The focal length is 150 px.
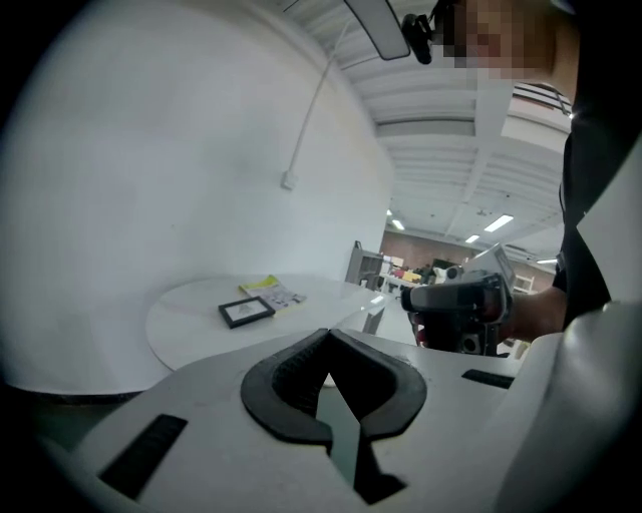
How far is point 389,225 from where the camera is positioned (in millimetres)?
5405

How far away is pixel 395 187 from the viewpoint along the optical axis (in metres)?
3.074

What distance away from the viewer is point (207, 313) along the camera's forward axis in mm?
404

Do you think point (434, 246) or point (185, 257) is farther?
point (434, 246)

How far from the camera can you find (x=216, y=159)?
0.533 m

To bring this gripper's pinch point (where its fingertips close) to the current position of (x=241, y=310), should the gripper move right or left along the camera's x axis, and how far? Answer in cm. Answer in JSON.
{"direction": "left", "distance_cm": 27.9}

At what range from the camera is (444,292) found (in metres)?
0.138

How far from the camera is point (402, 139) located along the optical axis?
140.5 cm

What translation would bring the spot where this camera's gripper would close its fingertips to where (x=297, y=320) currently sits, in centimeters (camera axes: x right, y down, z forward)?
(-9.8, 17.7, 40.4)

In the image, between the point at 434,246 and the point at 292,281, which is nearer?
the point at 292,281

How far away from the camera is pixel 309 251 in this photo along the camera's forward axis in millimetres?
1173

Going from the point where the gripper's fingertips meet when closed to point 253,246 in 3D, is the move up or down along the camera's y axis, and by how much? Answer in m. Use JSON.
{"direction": "up", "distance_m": 0.103}

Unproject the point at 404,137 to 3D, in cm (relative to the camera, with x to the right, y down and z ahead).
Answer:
(94.9, -137.0, 136.4)

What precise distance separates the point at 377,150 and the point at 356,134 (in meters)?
0.578

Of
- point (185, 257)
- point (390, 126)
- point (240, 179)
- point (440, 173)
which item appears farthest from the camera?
point (440, 173)

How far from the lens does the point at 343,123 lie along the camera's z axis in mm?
1074

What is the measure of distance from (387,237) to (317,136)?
18.495 feet

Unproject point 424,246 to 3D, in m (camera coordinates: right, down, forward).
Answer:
(3.906, -0.338, 5.164)

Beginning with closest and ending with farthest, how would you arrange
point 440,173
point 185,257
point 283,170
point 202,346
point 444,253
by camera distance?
point 202,346
point 185,257
point 283,170
point 440,173
point 444,253

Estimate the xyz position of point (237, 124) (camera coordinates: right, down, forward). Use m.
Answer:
(-0.411, -0.634, 0.536)

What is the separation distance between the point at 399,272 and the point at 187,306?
4407 mm

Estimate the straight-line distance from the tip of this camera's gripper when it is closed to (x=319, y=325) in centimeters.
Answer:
44.9

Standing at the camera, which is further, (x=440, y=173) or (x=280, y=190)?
(x=440, y=173)

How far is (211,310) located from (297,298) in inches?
13.90

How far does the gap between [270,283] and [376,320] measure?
1448 millimetres

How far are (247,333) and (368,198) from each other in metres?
1.810

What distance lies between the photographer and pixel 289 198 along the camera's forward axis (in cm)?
90.3
